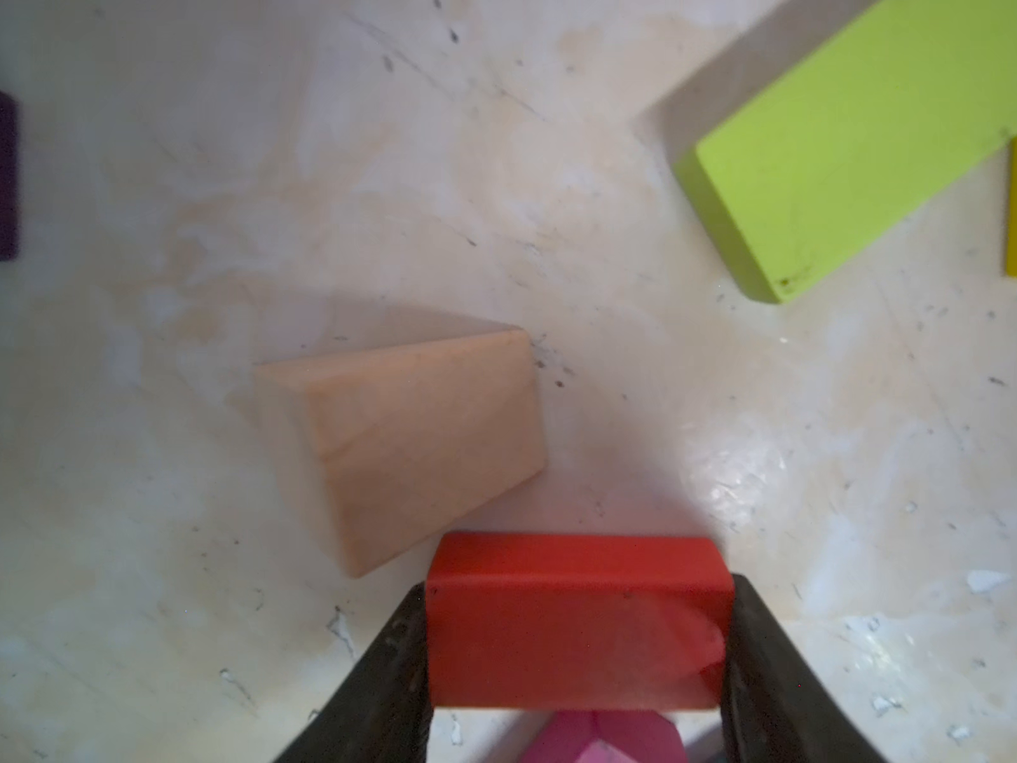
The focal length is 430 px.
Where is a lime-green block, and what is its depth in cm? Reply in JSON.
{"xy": [892, 138], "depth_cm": 6.8}
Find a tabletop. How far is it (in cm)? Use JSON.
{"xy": [812, 494], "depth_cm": 9.6}
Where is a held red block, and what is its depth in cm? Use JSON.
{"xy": [574, 627], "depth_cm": 8.3}
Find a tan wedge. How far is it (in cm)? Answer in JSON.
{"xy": [409, 443], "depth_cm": 6.9}
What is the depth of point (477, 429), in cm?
7.8
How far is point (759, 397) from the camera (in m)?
0.091
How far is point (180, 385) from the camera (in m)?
0.088
